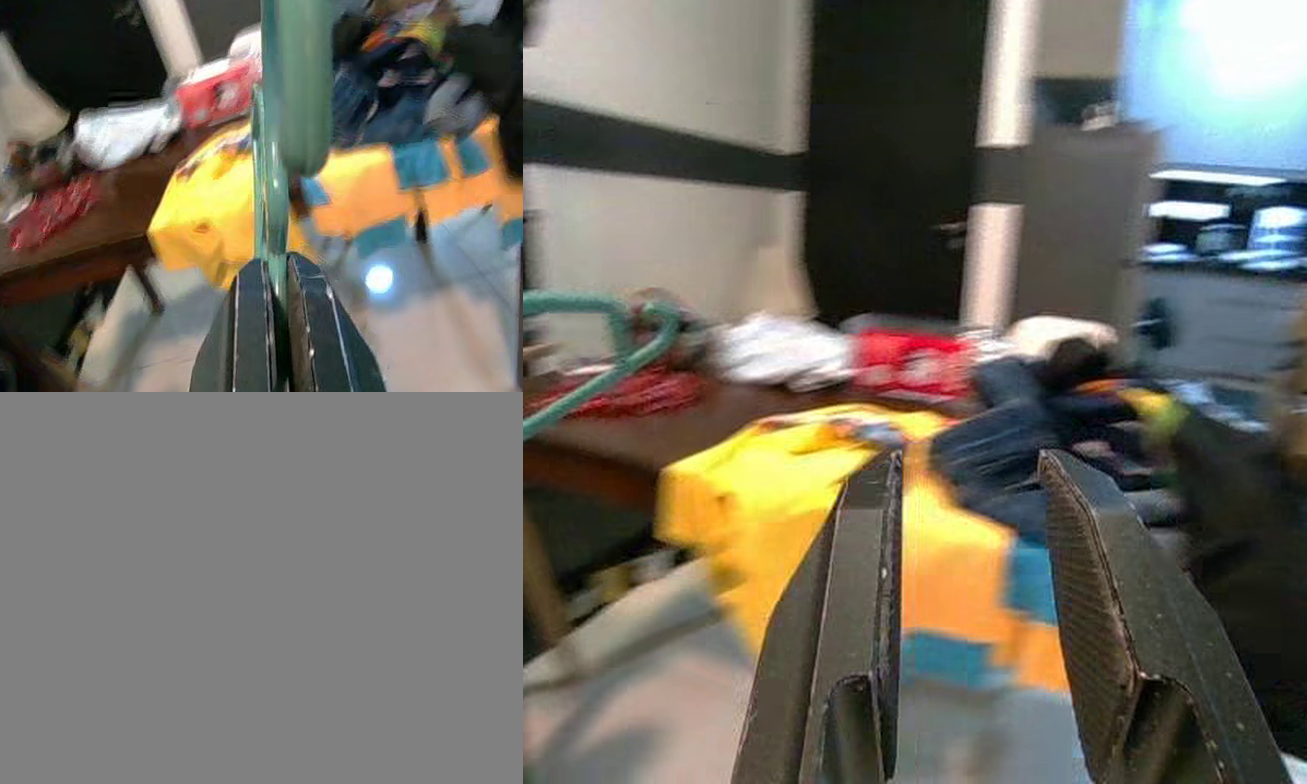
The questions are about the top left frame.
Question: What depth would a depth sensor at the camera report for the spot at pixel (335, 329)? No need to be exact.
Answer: 3 inches.

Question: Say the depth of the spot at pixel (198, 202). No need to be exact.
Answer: 27 inches.

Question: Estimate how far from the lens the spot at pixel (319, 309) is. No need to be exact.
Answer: 3 inches.

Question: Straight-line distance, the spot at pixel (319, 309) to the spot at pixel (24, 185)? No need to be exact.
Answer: 39 inches.

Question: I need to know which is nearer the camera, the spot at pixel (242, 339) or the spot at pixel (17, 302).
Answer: The spot at pixel (242, 339).

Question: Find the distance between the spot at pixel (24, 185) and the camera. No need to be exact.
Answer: 37 inches.

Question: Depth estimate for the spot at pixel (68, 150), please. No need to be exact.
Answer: 39 inches.

